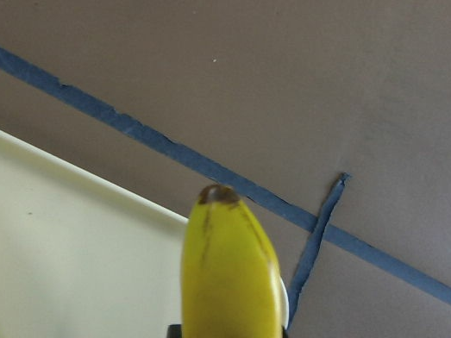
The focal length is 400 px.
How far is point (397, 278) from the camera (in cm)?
24.6
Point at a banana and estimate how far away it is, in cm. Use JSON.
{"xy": [229, 264], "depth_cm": 11.8}
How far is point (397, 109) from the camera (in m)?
0.259
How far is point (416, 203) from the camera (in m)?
0.256
